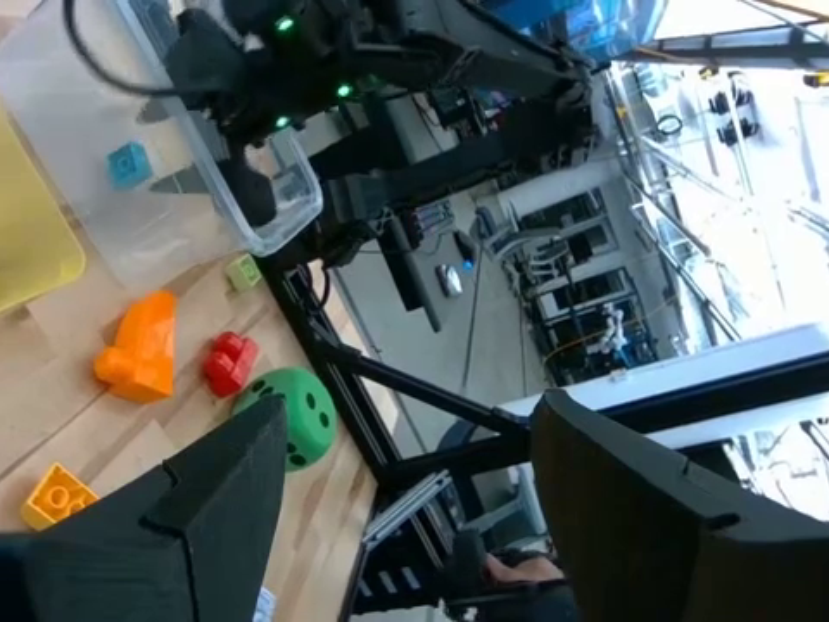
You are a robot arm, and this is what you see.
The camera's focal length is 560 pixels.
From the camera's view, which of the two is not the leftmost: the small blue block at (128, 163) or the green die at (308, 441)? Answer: the green die
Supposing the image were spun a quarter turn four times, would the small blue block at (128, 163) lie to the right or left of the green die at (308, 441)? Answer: left
